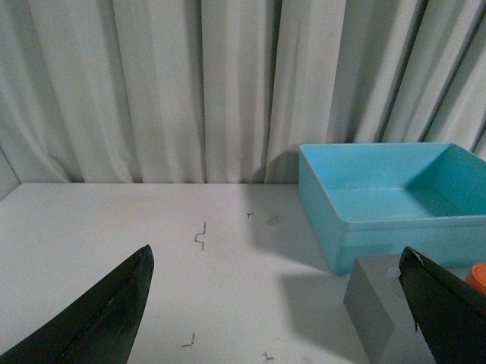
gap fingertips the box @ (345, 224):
29.9cm
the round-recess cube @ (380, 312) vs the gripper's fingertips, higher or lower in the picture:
lower
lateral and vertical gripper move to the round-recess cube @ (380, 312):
right by 12.8cm and down by 18.8cm
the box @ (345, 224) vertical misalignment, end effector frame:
down by 15.8cm
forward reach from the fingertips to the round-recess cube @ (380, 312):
11.9cm
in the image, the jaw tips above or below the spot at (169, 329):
above
